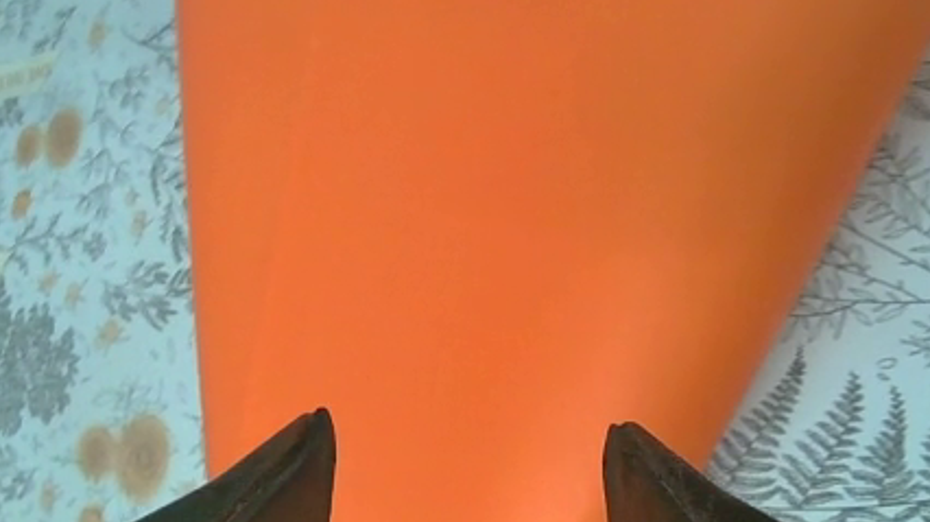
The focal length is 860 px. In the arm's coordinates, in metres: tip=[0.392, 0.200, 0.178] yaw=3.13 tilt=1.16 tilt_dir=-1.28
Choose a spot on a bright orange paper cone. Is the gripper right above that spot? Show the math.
Bright orange paper cone: at (518, 206)
Where the gripper would land: (744, 469)
Gap right in the image: about -0.052 m
Gap up in the image: about 0.083 m
Image right, in the arm's axes = (cos(yaw), sin(yaw)) = (cos(3.13), sin(3.13)) = (-1.000, 0.012)
Image up, in the arm's axes = (-sin(yaw), cos(yaw)) = (-0.012, -1.000)
Move = gap right * image right + gap up * image up = -0.052 * (-1.000, 0.012) + 0.083 * (-0.012, -1.000) = (0.051, -0.084) m
Goal = tip + move = (0.392, 0.200) + (0.051, -0.084) = (0.443, 0.116) m
Distance to move = sqrt(0.051^2 + (-0.084)^2) = 0.098 m
Lined up (within 0.02 m)? 0.098 >= 0.02, so no
